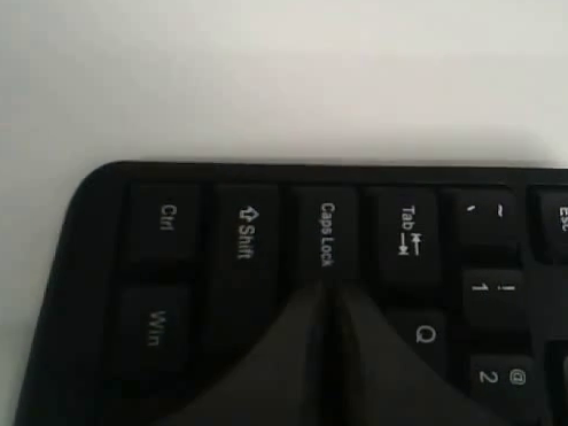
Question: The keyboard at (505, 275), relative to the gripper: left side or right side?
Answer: right

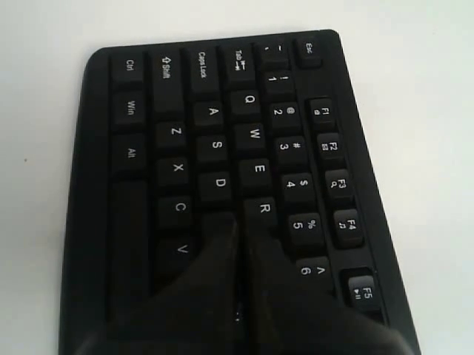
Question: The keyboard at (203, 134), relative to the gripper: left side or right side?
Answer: left

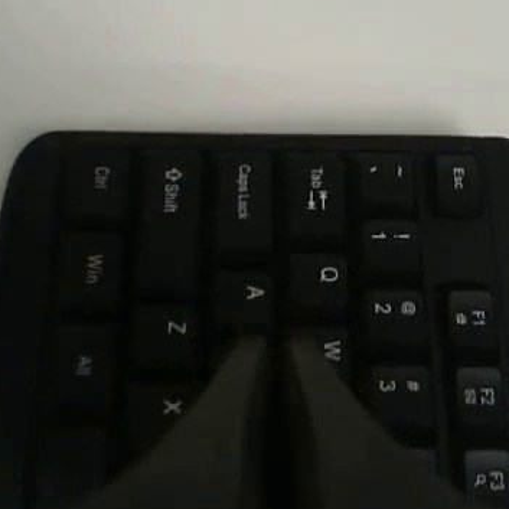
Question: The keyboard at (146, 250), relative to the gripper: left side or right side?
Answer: left

